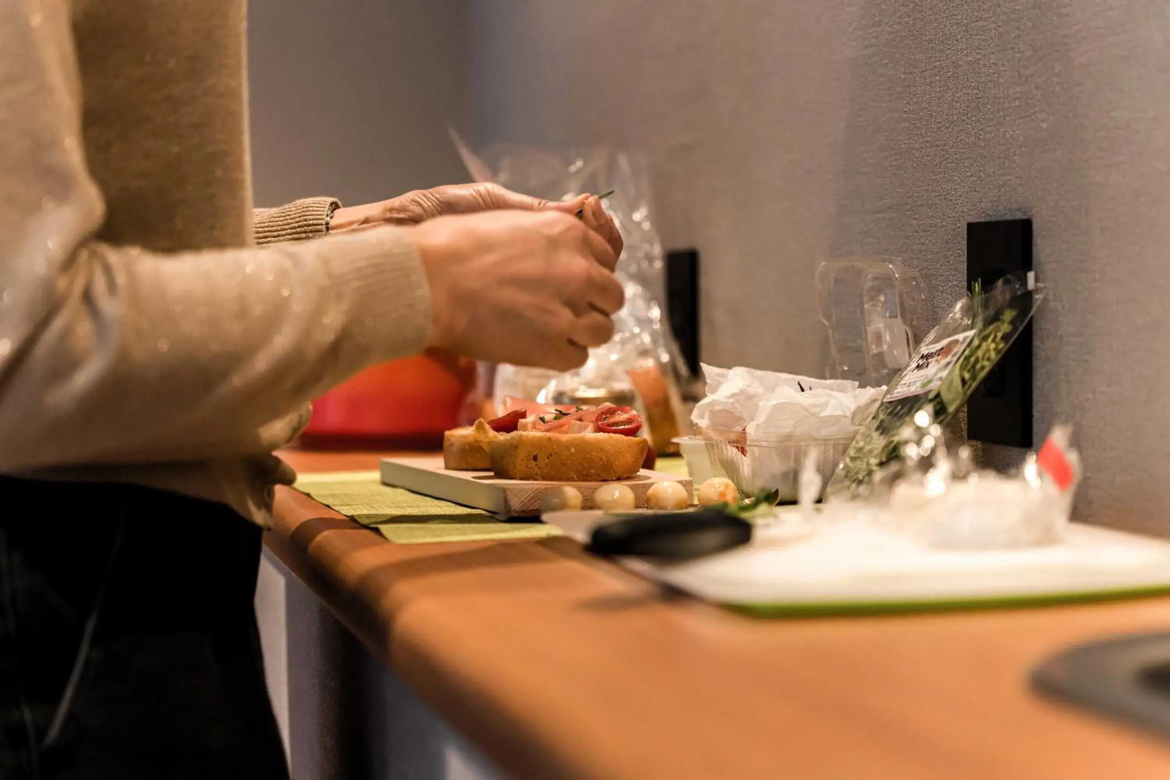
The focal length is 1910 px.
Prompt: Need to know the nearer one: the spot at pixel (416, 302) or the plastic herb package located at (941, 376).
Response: The spot at pixel (416, 302).

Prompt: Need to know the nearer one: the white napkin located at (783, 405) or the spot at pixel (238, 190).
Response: The spot at pixel (238, 190).

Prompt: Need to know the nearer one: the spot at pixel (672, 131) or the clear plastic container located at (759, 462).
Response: The clear plastic container located at (759, 462).

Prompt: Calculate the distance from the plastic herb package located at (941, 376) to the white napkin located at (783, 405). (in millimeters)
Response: Roughly 155 mm.

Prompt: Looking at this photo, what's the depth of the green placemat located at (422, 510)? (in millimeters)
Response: Roughly 1670 mm.

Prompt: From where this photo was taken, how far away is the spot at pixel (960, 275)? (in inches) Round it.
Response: Roughly 66 in.

